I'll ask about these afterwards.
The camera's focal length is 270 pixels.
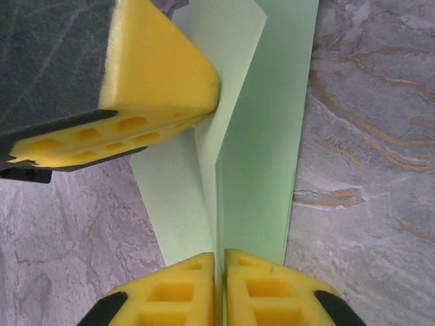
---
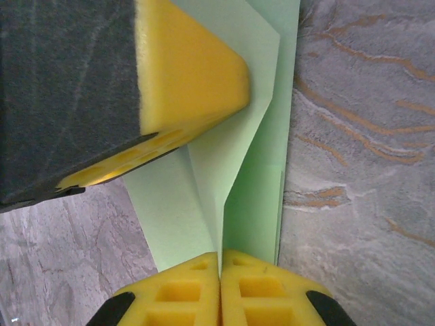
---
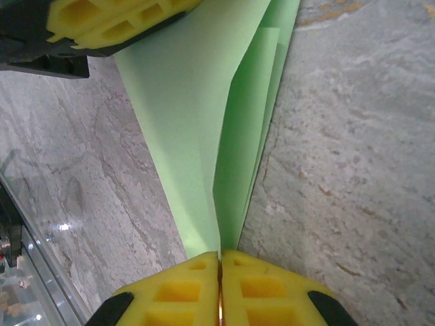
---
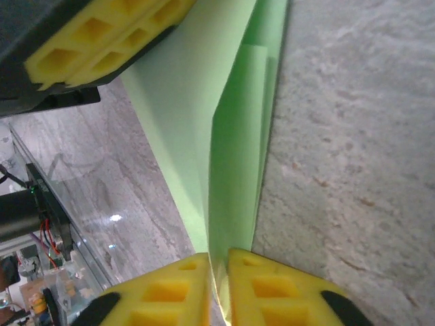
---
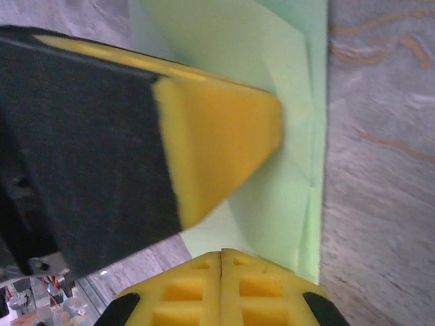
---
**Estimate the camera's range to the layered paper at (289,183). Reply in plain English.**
It's roughly 84 millimetres from the lens.

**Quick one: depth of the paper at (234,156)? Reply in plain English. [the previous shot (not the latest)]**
About 83 millimetres from the camera.

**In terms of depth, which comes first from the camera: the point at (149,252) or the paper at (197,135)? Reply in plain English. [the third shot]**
The paper at (197,135) sits closer.

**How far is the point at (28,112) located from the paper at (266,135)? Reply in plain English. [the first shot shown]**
Best guess: 77 millimetres.

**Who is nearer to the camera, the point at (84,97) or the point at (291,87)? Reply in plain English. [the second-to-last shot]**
That would be the point at (291,87).

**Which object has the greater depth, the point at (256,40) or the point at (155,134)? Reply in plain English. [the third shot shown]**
I'd go with the point at (155,134).

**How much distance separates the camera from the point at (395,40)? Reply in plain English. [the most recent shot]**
58 millimetres.

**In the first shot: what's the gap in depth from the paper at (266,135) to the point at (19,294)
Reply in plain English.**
The gap is 73 millimetres.

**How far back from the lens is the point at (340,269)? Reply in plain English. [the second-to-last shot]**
Around 66 millimetres.

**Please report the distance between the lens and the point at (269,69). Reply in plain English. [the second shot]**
About 89 millimetres from the camera.

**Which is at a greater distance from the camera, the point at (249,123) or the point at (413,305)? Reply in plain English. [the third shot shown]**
The point at (249,123) is further.

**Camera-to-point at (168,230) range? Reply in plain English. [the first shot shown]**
120 millimetres from the camera.

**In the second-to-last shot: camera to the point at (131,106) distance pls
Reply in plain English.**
Estimated at 130 millimetres.

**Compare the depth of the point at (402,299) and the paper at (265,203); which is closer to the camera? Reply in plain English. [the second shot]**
The point at (402,299) is the nearer one.

